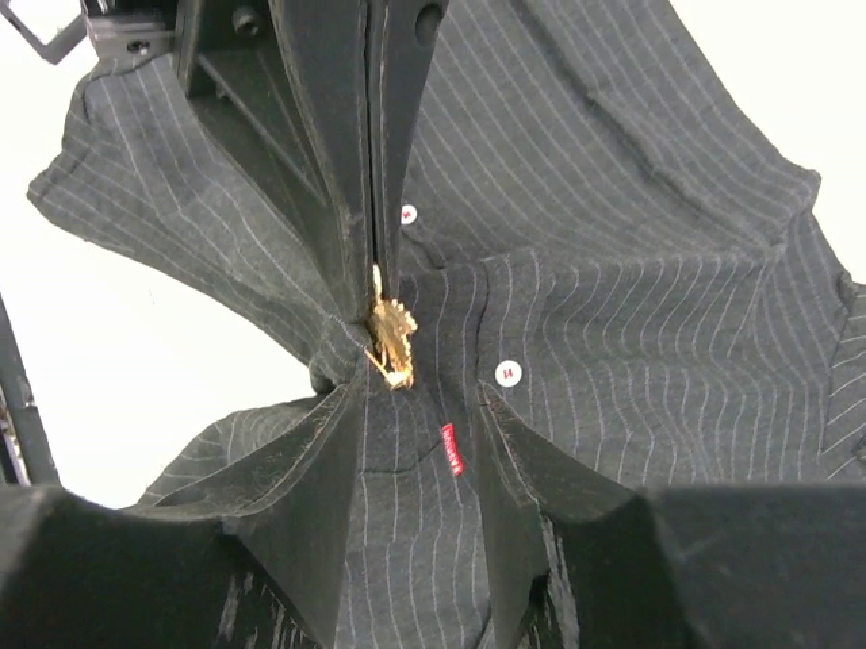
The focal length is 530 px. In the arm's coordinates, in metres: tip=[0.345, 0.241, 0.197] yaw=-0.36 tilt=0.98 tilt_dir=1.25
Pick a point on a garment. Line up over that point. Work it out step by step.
Garment: at (614, 237)
Where the gripper would land: (436, 392)
Gap right in the picture ≈ 0.105 m
Gap up in the picture ≈ 0.091 m
Picture right, in the arm's axes = (cos(yaw), sin(yaw)) = (cos(-0.36), sin(-0.36)) = (0.936, -0.352)
Picture up, in the arm's axes = (-sin(yaw), cos(yaw)) = (0.352, 0.936)
Move = gap right × picture right + gap up × picture up = 0.105 × (0.936, -0.352) + 0.091 × (0.352, 0.936) = (0.130, 0.048) m
Target = tip + move = (0.345, 0.241) + (0.130, 0.048) = (0.475, 0.289) m
Length of the move = √(0.130² + 0.048²) = 0.139 m
Lined up already (within 0.02 m)? 0.139 ≥ 0.02, so no
